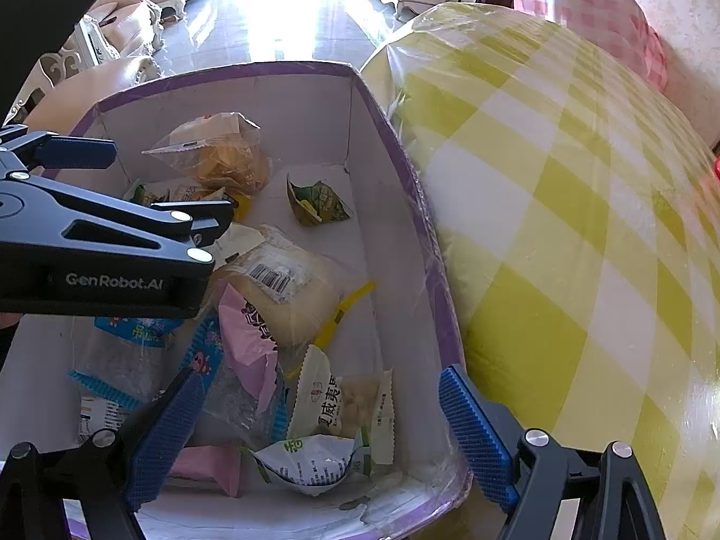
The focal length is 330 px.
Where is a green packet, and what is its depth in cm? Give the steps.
Position in the image: (316, 199)
Endpoints: (290, 204), (338, 195)
Size in the image = sqrt((338 - 290)^2 + (204 - 195)^2) = 49 px
True size ≈ 4.3 cm
Distance = focal length * true size / size in the image = 330 * 4.3 / 49 = 29.0 cm
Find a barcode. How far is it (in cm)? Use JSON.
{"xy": [270, 276], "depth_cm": 20.8}
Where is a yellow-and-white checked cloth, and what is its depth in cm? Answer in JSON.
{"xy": [563, 248], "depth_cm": 14.0}
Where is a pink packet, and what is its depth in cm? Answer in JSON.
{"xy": [246, 351], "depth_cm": 17.9}
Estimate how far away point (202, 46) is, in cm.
186.8
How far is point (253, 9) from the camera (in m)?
2.289
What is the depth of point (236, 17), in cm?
217.0
